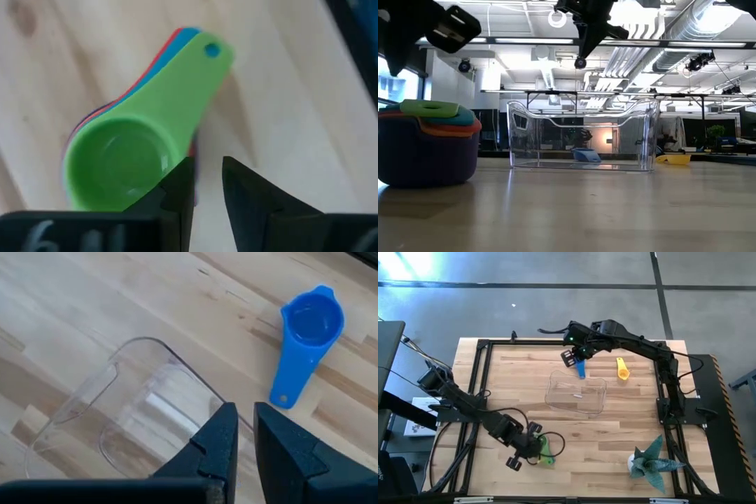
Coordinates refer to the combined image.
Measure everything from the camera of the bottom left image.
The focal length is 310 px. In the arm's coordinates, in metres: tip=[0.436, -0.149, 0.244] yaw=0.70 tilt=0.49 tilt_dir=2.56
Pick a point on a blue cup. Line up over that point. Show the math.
Blue cup: pixel (307, 334)
Where the gripper would land: (260, 402)
Gap right in the picture ~ 0.053 m
Gap up in the picture ~ 0.075 m
Picture right, in the arm's axes = (cos(yaw), sin(yaw)) = (cos(0.70), sin(0.70)) = (0.765, 0.644)
Picture up, in the arm's axes = (-sin(yaw), cos(yaw)) = (-0.644, 0.765)
Move = gap right * picture right + gap up * picture up = 0.053 * (0.765, 0.644) + 0.075 * (-0.644, 0.765) = (-0.008, 0.092) m
Goal = tip + move = (0.436, -0.149) + (-0.008, 0.092) = (0.428, -0.057) m
Length of the move = sqrt((-0.008)**2 + 0.092**2) = 0.092 m
Lined up before the move (within 0.02 m)? 0.092 >= 0.02, so no
